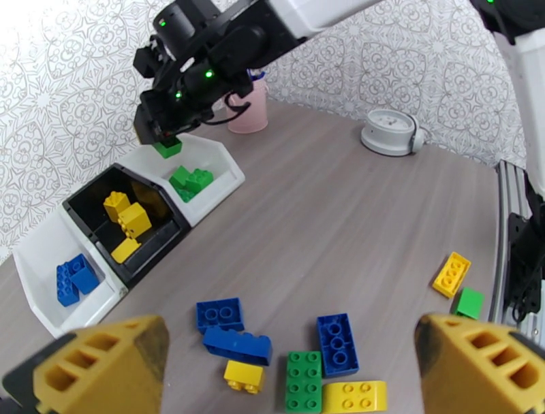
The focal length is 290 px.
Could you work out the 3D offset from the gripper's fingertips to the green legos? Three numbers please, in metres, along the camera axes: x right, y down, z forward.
(-0.145, -0.074, 0.322)
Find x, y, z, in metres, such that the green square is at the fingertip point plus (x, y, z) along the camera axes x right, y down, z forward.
(0.213, 0.076, 0.172)
